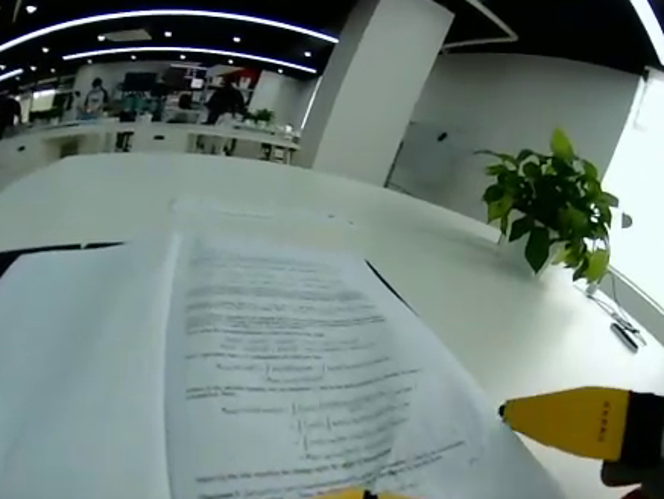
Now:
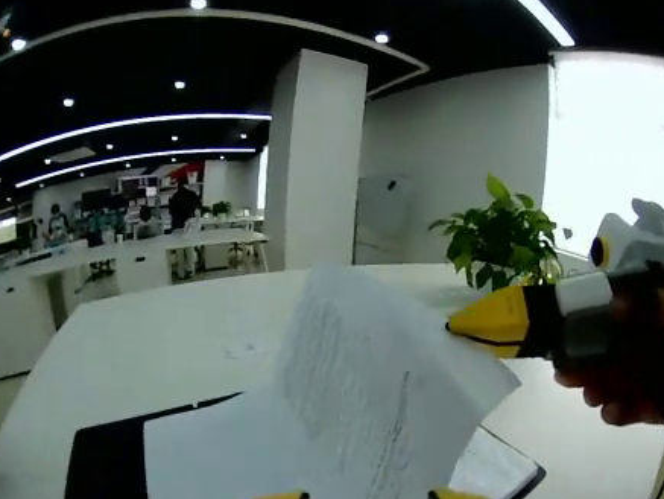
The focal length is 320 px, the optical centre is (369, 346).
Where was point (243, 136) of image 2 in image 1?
[308, 54]
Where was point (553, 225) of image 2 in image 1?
[614, 203]
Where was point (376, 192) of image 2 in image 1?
[424, 139]
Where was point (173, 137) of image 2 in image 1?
[236, 38]
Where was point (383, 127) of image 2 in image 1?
[451, 80]
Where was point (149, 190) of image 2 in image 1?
[195, 82]
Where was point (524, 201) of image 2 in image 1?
[587, 169]
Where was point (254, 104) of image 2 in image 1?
[327, 25]
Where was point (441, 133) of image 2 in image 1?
[509, 103]
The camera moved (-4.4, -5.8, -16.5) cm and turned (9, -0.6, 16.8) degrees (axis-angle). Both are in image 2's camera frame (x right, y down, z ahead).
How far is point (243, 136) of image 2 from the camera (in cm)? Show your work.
Same point in image 1: (308, 54)
Lens distortion: too large to triangulate
Depth by eye: about 530.1 cm
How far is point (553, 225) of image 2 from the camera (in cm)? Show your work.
Same point in image 1: (614, 203)
Lens distortion: too large to triangulate
Depth by eye: about 75.6 cm
